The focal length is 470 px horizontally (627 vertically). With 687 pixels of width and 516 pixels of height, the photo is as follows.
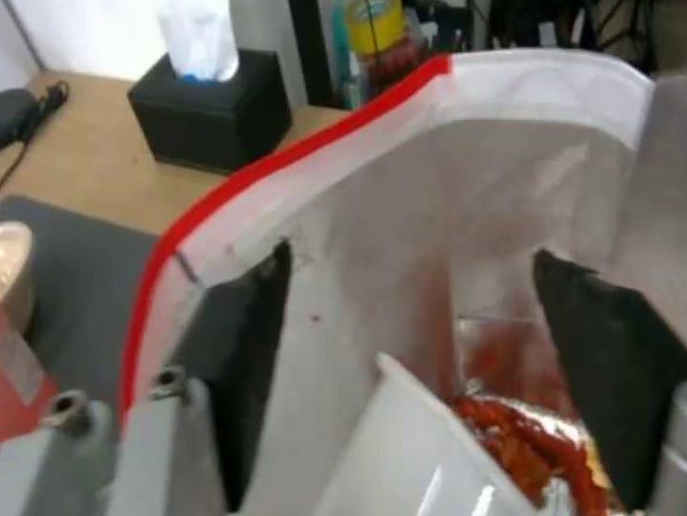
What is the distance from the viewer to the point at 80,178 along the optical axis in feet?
2.610

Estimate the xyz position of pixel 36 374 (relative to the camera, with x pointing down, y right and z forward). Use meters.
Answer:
(0.085, -0.294, 0.460)

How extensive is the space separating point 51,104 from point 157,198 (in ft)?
1.257

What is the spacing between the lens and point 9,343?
1.403ft

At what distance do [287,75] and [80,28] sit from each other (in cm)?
41.1

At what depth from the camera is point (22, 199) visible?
78.0 cm

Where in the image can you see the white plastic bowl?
[432,501]

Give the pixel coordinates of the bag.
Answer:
(508, 174)

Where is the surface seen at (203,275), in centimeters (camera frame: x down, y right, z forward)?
(0.6, -5.8, 19.6)

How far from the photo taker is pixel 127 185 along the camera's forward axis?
30.09 inches

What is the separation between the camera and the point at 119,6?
0.879 m

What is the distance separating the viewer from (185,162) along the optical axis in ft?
2.432

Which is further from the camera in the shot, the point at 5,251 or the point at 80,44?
the point at 80,44

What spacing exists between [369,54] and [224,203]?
0.803m

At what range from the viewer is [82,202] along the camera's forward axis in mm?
756

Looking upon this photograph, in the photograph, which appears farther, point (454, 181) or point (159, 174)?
point (159, 174)

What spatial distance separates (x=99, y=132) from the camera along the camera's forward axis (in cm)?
86.7

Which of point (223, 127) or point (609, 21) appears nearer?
point (223, 127)

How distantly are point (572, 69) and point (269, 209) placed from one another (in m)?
0.141
